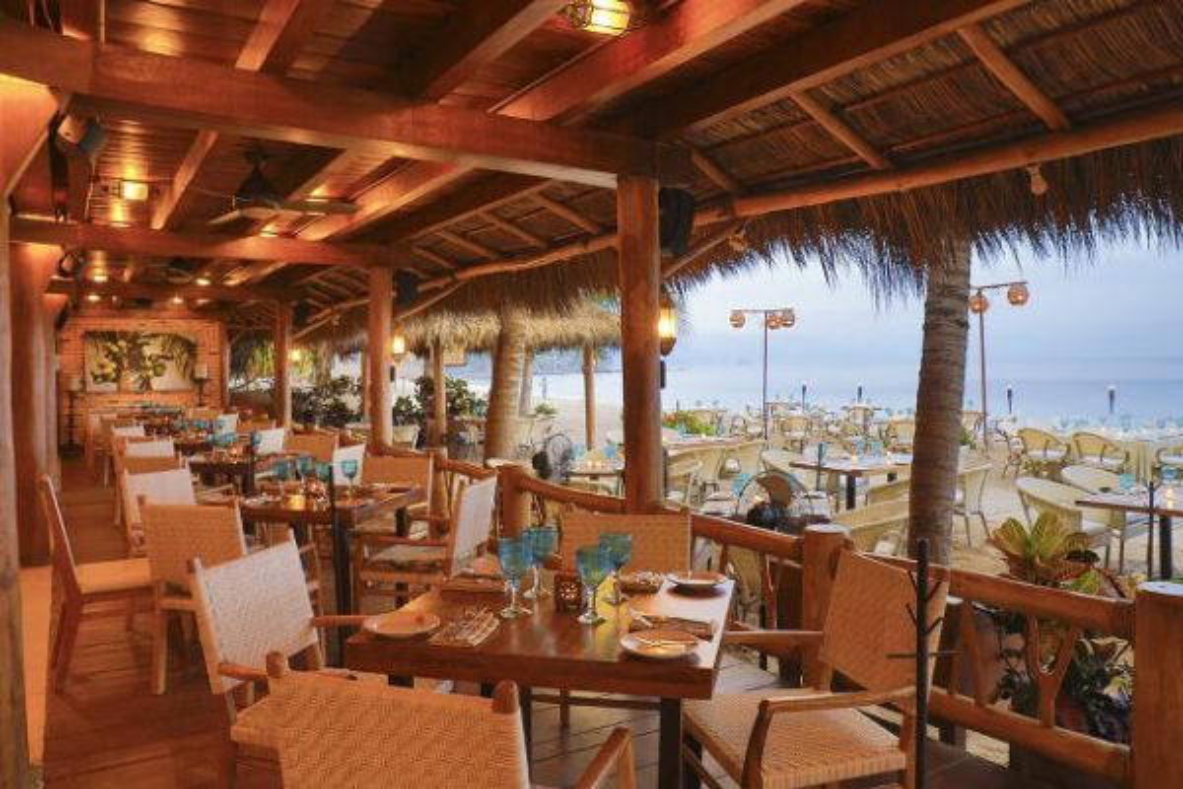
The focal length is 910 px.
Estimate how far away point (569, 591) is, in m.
2.643
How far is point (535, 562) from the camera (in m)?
2.688
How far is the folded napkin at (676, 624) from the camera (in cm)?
245.7
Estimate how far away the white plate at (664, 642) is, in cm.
227.0
